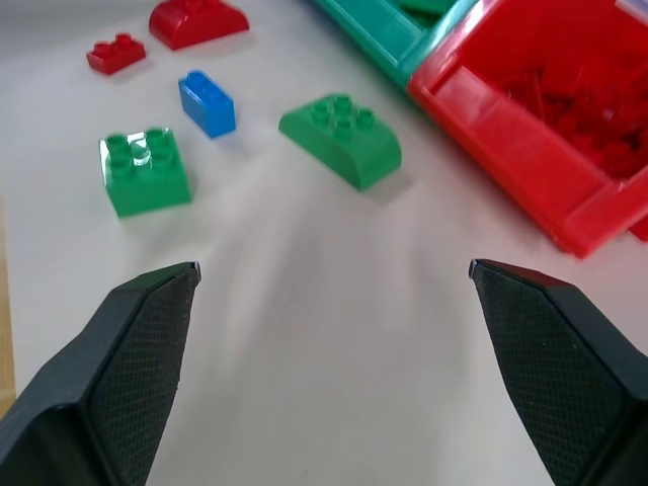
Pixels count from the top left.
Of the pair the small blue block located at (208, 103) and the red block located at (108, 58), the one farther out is the red block.
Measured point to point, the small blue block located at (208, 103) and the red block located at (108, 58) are 8.7 centimeters apart.
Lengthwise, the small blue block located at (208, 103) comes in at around 3.8 centimeters.
